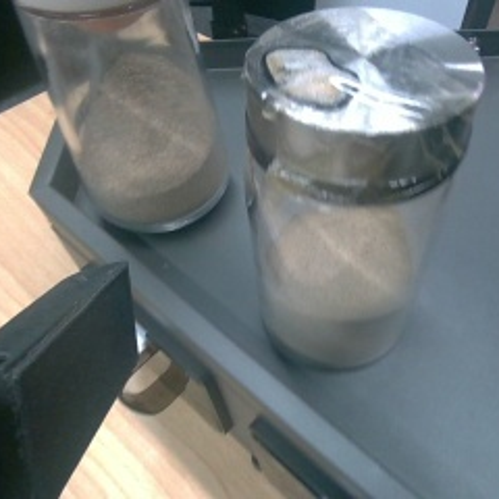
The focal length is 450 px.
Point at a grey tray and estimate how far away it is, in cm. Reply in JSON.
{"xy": [441, 423], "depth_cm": 15.4}
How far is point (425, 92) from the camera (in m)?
0.099
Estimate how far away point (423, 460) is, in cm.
14.7
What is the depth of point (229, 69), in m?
0.302
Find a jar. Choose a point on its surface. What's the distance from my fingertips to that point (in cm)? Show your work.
Where the fingertips would meet: pixel (332, 276), depth ≈ 11.2 cm
Jar: pixel (115, 46), depth ≈ 14.2 cm
Forward = object depth − fingertip depth = 14.2 − 11.2 = 3.0 cm
Right of the fingertips ≈ -6.6 cm
Down from the fingertips ≈ -7.1 cm
Straight-line distance = √(forward² + right² + down²) = √(3.0² + (-6.6)² + (-7.1)²) = 10.1 cm
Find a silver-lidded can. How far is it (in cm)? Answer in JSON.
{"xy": [366, 77], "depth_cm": 10.2}
